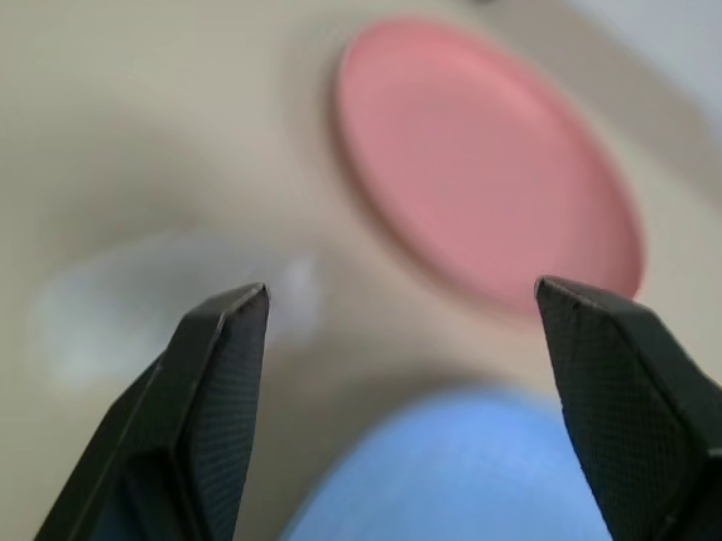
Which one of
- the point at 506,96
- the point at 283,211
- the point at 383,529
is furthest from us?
the point at 506,96

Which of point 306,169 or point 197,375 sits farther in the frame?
point 306,169

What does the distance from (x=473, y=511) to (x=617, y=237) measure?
22.8 cm

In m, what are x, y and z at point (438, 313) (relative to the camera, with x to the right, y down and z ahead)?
(0.035, 0.019, 0.225)

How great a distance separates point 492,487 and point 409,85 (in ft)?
0.741

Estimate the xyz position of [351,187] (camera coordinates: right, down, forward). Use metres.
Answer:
(-0.005, -0.040, 0.240)

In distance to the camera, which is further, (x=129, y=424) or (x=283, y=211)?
(x=283, y=211)

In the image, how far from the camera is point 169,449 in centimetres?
5.8

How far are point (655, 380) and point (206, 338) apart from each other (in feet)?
0.201

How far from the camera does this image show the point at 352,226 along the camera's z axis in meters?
0.228

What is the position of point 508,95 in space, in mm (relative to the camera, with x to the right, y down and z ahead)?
(105, -126, 358)

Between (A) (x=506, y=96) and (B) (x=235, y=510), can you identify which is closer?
(B) (x=235, y=510)

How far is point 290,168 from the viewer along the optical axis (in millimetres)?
230

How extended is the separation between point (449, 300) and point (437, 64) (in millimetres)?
181

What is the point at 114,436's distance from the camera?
61 millimetres

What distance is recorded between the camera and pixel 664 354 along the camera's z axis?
0.068m

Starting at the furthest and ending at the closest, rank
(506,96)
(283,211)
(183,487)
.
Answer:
(506,96) > (283,211) > (183,487)

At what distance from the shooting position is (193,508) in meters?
0.063

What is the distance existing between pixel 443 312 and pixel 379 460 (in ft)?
0.271

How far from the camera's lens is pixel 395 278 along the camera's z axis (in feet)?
0.736

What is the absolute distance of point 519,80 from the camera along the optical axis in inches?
14.57

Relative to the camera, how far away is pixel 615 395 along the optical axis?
0.238ft
